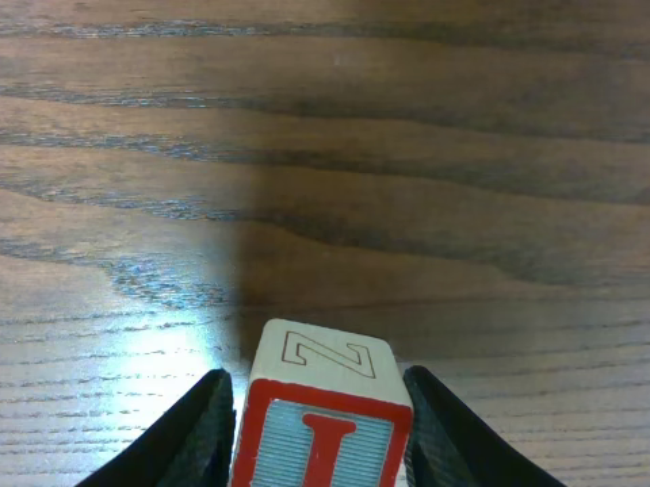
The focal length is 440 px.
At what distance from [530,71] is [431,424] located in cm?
7.8

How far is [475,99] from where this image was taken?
9.9 centimetres

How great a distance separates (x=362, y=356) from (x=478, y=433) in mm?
29

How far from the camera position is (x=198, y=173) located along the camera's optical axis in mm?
100

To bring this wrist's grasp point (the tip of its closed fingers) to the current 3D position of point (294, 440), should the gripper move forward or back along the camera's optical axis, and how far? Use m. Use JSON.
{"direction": "back", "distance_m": 0.017}

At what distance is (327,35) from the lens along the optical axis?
0.10 metres

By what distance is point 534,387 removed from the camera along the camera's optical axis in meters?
0.11

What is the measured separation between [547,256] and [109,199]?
0.340ft

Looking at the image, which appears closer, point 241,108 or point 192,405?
point 192,405

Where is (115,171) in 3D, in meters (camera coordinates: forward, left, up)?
(0.099, 0.048, 0.017)

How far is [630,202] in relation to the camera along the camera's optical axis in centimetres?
10.3

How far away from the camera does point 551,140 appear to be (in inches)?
3.96

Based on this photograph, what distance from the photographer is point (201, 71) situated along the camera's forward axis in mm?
96

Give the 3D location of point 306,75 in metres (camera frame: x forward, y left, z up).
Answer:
(0.097, 0.004, 0.037)

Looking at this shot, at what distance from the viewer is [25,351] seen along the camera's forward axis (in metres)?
0.10

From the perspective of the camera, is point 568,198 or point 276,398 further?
point 568,198

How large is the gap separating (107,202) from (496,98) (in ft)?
0.30

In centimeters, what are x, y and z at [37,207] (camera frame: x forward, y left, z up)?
(10.0, 6.7, 0.8)

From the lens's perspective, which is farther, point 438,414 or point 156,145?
point 156,145

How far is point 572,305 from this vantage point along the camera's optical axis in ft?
0.35

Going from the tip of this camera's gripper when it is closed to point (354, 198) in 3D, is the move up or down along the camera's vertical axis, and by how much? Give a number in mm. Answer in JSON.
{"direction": "up", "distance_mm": 45}

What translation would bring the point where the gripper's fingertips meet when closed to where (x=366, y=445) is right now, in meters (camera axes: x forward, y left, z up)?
(-0.016, -0.010, -0.002)

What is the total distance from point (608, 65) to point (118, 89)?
10.9cm

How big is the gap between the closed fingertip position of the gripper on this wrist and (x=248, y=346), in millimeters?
22

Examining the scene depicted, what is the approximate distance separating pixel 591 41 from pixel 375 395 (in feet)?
0.29
